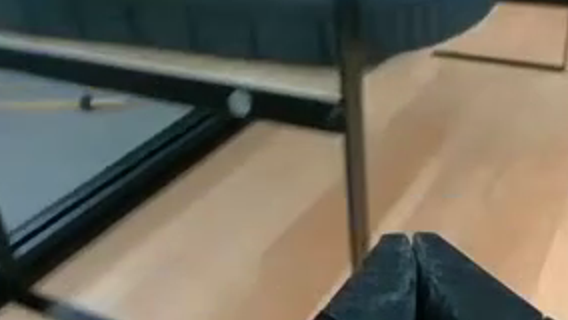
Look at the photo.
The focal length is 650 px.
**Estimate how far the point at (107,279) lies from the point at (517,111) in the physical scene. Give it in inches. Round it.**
Around 12 in, point to point.

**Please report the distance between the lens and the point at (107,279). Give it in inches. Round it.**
Maybe 14 in.

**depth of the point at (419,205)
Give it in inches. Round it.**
The point at (419,205) sits about 15 in away.

